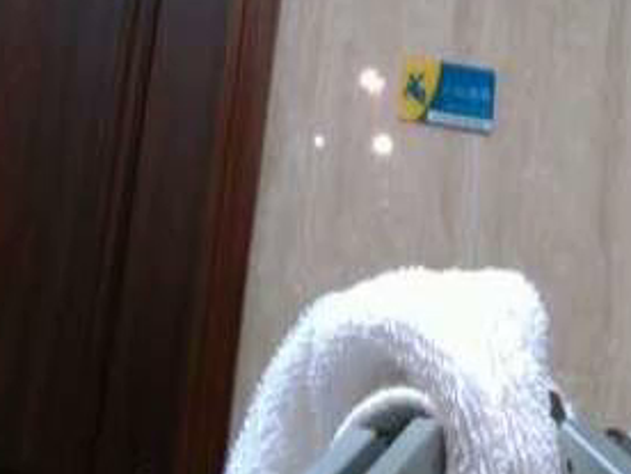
Tell me the distance from the viewpoint to pixel (62, 127). In centimeters, please. Roughly is fine.
Answer: 105 centimetres
If I drew a straight line from pixel (222, 104) to pixel (170, 246), how long would it be? In centimeters, please. Roughly is fine.
Answer: 18 centimetres
What is the distance between the camera and pixel (600, 99)? In centimeters, please. Roughly is fine.
Answer: 88 centimetres
distance camera pixel (465, 156)
In centimeters, please. Roughly is fine.
Answer: 89 centimetres
Give me the depth of pixel (181, 346). In centimeters, please. Roughly is fine.
Answer: 100 centimetres
How far away does pixel (302, 227) sit from the point where this was shot? In centimeters, please. Roughly is fine.
Answer: 90 centimetres
what depth is pixel (170, 246) at
In centimeters, please. Roughly is fine.
Answer: 101 centimetres
